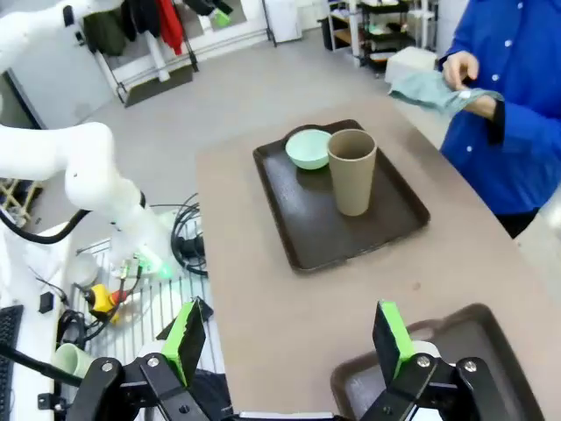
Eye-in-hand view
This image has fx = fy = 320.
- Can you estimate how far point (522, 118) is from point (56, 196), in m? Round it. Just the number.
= 3.24
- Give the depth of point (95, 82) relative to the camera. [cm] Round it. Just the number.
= 312
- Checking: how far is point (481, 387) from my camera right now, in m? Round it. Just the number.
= 0.07
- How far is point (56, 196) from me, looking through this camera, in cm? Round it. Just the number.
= 243
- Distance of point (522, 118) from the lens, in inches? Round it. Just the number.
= 17
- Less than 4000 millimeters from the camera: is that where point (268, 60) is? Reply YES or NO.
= YES
